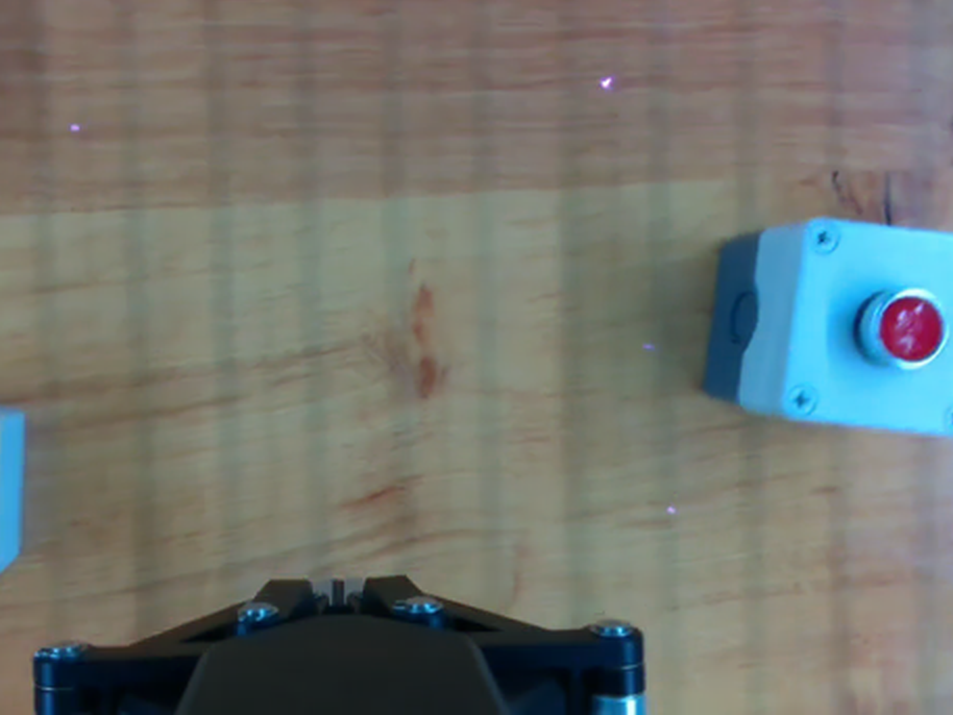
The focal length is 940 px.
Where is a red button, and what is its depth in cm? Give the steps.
Position in the image: (910, 319)
Opposite edges: (912, 297), (912, 361)
Span in pixels = 361 - 297 = 64 px
Real span ≈ 2.3 cm
Distance from the camera = focal length × real span / span in pixels = 940 × 2.3 / 64 = 33.8 cm
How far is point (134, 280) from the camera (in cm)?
43.5
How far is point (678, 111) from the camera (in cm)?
43.3
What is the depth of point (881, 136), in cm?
43.3
